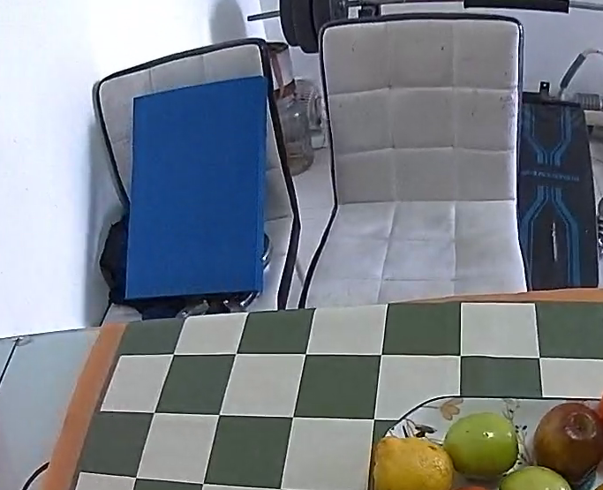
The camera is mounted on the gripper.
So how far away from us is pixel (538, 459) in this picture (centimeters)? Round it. 38 cm or so.
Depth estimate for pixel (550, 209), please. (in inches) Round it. About 59 in from the camera.
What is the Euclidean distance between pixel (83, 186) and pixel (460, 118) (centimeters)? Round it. About 80 cm.
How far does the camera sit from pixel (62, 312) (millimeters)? Approximately 1047 mm.
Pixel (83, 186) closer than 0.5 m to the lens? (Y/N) N
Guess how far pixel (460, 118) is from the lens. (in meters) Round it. 1.07 m.
